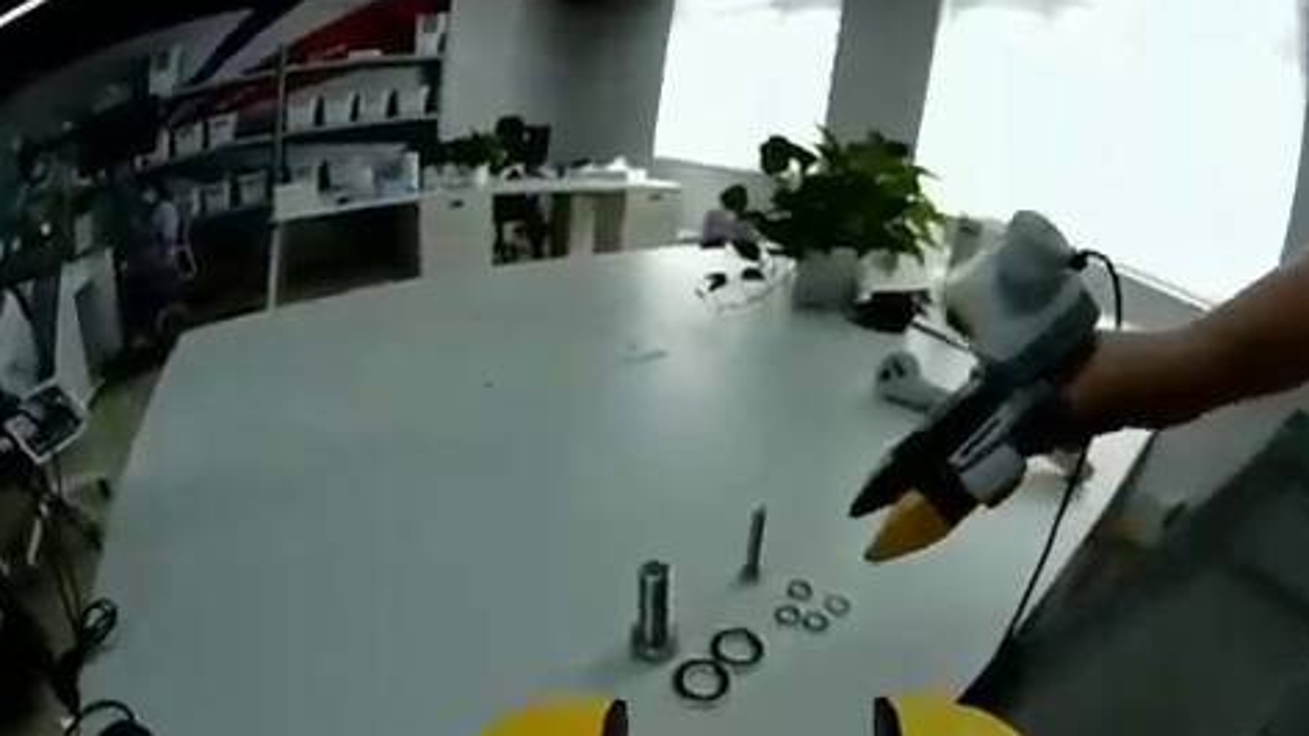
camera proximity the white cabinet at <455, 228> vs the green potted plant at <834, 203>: the green potted plant
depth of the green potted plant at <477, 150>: 118in
